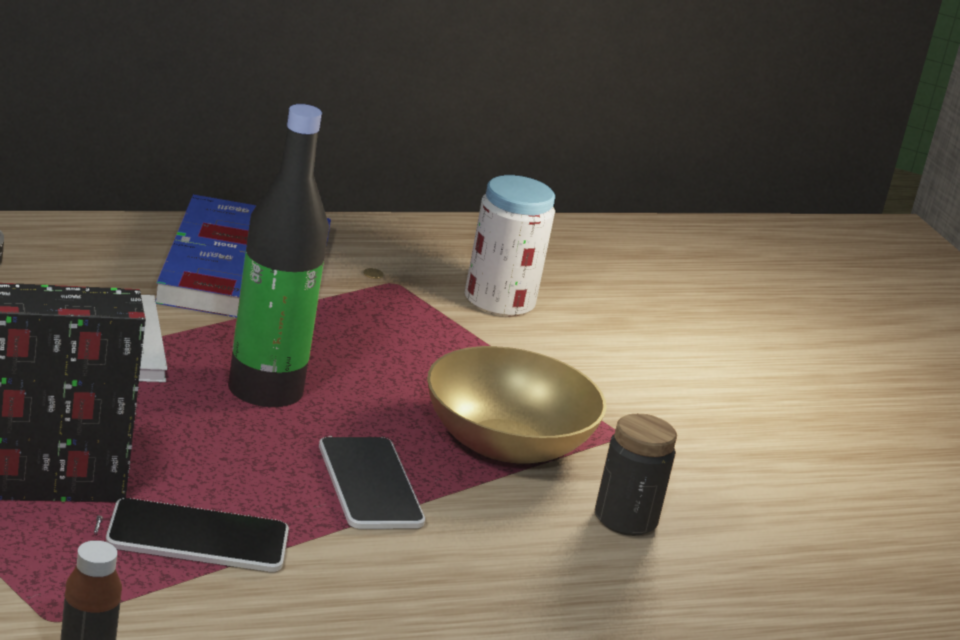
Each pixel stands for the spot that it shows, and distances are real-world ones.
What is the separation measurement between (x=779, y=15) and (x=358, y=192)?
59.4 cm

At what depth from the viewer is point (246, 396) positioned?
2.084m

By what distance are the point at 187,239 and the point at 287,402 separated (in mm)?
321

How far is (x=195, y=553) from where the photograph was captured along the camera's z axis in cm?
182.6

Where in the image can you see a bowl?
[514,403]

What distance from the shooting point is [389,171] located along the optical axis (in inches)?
103.99

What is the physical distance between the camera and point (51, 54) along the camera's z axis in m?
2.413

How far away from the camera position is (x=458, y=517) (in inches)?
77.39

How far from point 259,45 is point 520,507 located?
0.767 m

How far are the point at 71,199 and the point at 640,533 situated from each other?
894mm

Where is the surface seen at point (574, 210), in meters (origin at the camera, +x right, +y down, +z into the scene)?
(0.124, -0.143, 2.766)

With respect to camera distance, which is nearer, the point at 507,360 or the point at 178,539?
the point at 178,539

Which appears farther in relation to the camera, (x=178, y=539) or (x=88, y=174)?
(x=88, y=174)

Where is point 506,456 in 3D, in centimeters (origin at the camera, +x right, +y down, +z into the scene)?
(2.5, 13.1, 202.8)

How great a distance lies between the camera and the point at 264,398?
81.89 inches

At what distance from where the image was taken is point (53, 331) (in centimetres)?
179.3

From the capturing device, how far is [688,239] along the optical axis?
2.631 meters

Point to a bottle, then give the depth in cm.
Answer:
[281, 275], 201.9 cm

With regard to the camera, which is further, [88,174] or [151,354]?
[88,174]
